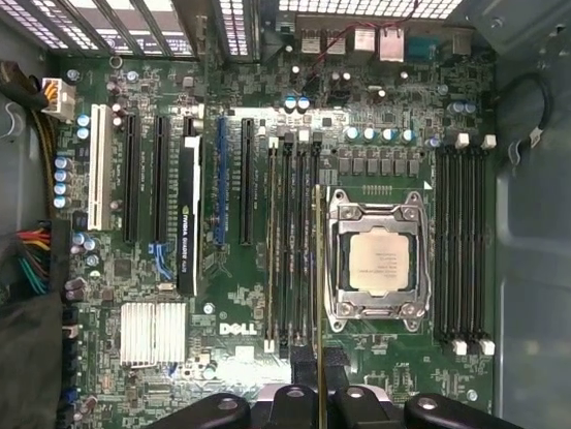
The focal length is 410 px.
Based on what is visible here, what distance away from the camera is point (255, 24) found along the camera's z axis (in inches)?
9.44

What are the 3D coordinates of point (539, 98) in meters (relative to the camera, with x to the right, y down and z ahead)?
(0.164, -0.075, 0.257)

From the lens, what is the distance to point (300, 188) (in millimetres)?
296

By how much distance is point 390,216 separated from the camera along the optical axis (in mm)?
296

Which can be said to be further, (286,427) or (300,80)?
(300,80)

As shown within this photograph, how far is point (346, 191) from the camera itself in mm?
300

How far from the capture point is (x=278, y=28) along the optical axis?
0.899ft

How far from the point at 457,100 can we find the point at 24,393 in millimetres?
337

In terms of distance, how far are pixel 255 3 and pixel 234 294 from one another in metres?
0.189

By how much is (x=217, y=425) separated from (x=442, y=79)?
0.290 metres

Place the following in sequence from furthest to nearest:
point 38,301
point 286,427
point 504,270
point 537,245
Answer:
1. point 504,270
2. point 537,245
3. point 38,301
4. point 286,427

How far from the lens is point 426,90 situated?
0.996ft

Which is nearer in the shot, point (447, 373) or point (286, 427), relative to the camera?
point (286, 427)

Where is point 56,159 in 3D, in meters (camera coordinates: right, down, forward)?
(-0.161, -0.039, 0.288)

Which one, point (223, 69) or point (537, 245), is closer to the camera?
point (537, 245)

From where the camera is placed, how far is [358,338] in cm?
29.9

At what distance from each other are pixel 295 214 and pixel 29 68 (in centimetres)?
20.2

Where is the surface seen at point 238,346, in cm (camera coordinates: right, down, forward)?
(-3.4, 9.5, 29.5)

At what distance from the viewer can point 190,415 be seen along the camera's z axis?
10.1cm

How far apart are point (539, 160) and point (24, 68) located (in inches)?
13.36

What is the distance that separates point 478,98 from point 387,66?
0.262 ft

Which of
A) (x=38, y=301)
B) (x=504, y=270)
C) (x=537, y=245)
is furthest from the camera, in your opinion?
(x=504, y=270)

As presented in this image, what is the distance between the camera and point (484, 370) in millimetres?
303
